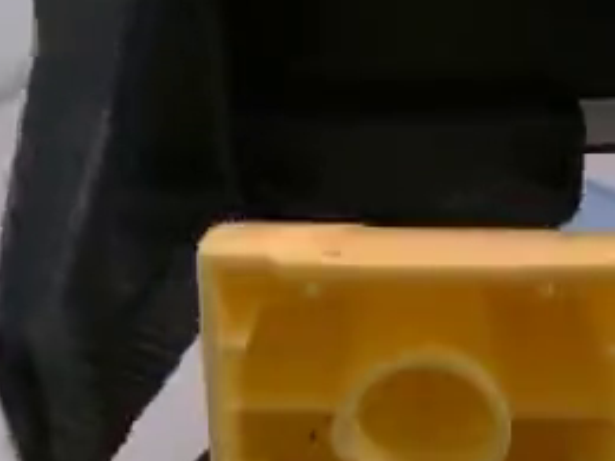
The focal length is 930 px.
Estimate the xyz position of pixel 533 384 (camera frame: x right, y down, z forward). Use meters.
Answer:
(0.017, 0.012, 0.071)

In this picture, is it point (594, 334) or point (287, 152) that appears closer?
point (594, 334)

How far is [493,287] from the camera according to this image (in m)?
0.069

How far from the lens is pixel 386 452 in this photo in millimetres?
73

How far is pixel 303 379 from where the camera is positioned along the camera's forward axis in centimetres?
7.2

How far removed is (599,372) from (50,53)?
2.16 inches

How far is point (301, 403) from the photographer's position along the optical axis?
0.073 metres

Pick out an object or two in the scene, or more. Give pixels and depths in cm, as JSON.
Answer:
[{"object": "block", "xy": [426, 452], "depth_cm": 7.3}]

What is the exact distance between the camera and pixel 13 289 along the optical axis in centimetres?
7.3

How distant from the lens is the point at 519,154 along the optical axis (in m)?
0.136

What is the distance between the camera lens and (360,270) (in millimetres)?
69

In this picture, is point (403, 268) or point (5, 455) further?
point (5, 455)

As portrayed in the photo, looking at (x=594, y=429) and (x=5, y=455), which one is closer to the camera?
(x=594, y=429)

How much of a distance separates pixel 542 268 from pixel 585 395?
1.1cm

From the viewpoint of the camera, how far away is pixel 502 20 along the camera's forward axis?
0.129 meters

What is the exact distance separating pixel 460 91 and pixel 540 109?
0.012m

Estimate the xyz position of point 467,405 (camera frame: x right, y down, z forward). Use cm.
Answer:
(1.2, 1.3, 7.2)
